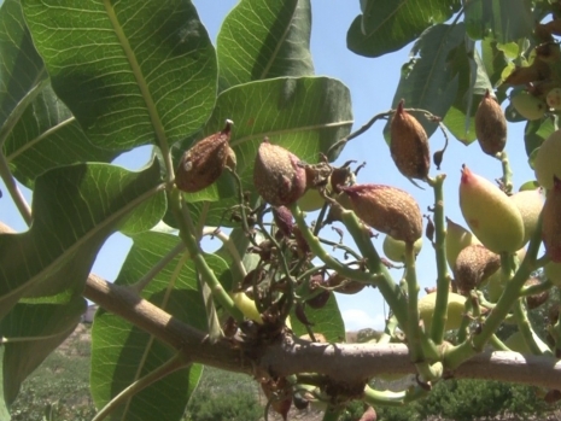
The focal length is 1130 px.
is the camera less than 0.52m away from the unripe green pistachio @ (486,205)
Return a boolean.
True

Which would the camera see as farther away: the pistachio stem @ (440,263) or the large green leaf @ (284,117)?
The large green leaf.

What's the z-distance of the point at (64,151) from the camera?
0.341m.

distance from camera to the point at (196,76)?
0.296m.

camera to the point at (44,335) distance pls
0.306m.

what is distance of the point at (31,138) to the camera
0.339m.

